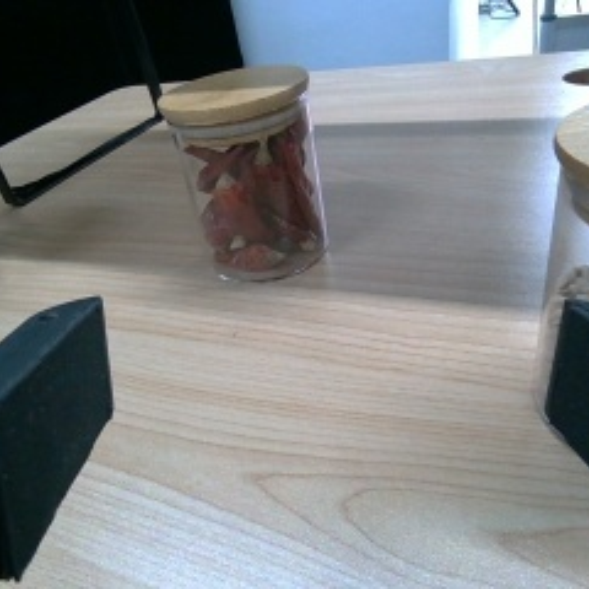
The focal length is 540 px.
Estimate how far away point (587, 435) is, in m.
0.09
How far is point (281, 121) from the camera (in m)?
0.23
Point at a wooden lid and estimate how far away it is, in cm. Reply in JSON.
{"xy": [229, 96], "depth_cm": 23.2}
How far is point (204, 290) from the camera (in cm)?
26.8
